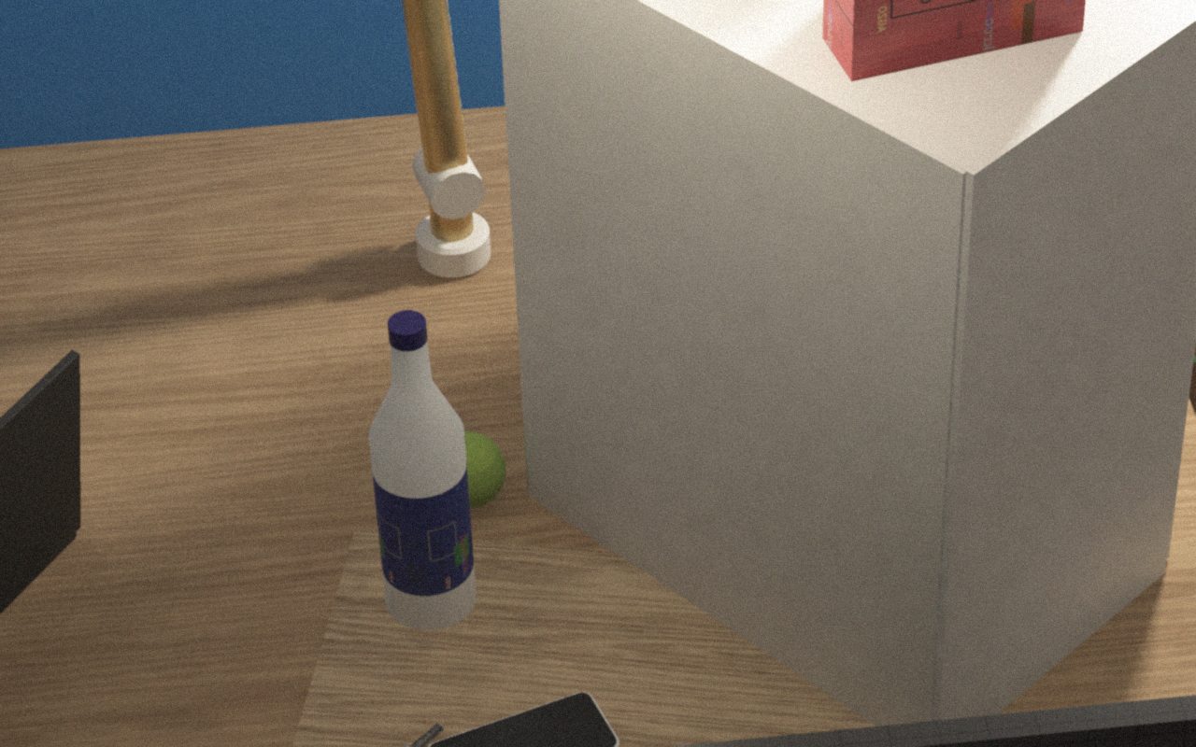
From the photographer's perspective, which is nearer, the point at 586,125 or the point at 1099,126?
the point at 1099,126

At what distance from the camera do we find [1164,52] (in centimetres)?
223.5

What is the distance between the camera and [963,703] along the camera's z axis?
97.90 inches

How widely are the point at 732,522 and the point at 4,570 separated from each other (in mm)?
605

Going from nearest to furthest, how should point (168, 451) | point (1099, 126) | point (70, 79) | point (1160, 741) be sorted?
point (1160, 741) → point (1099, 126) → point (168, 451) → point (70, 79)

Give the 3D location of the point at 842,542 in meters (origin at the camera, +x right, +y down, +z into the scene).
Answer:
(0.187, 0.130, 2.438)

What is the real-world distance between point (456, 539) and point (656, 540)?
0.569 feet

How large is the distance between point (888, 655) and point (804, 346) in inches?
10.95

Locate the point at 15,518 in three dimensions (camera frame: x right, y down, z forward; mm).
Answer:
(-477, 119, 2600)

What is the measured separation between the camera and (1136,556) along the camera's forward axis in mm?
2598

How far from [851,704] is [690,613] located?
169 millimetres

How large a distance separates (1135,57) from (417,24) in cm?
79.6

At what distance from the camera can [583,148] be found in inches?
95.56

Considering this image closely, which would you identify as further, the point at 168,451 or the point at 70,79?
the point at 70,79

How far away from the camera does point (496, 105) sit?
10.425ft

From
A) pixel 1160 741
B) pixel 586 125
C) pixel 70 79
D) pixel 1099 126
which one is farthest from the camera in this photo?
pixel 70 79

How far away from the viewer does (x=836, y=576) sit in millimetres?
2466

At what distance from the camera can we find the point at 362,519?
2732mm

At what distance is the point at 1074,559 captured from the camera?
8.250 ft

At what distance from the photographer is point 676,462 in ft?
8.369

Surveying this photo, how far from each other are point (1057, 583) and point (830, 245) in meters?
0.407

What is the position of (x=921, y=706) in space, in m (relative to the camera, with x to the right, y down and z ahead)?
(0.252, 0.259, 2.470)
